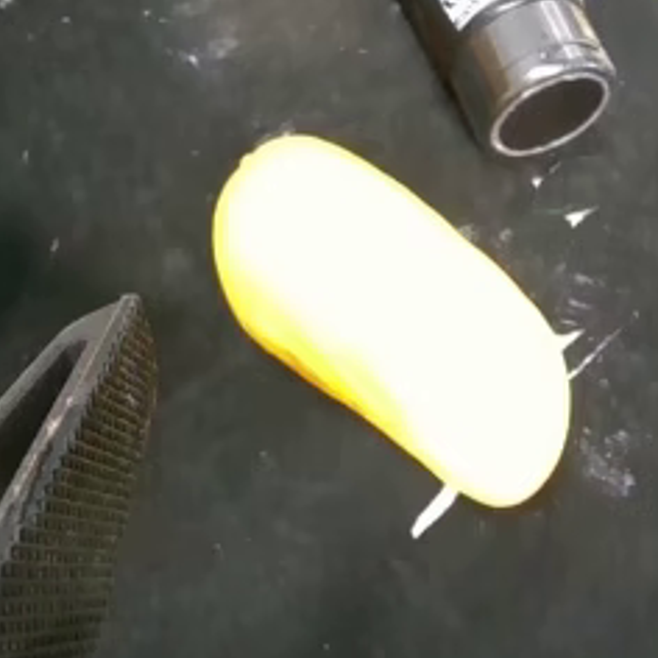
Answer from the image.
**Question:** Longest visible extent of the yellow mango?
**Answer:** 115 mm

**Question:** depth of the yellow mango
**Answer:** 233 mm

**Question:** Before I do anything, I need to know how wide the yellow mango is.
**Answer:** 55 mm

